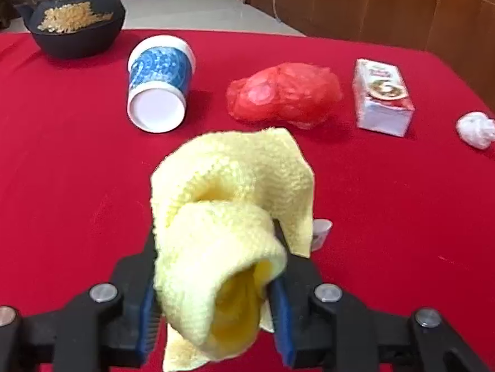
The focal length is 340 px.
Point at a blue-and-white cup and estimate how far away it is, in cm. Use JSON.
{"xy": [161, 88], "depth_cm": 29.0}
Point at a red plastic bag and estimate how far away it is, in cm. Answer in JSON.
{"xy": [286, 96], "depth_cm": 29.4}
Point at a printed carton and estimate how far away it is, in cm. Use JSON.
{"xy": [383, 97], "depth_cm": 32.1}
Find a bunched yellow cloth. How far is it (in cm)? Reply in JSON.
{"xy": [230, 225], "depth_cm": 8.4}
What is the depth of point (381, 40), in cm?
134.8
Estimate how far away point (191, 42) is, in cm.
50.7
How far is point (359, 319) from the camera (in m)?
0.06
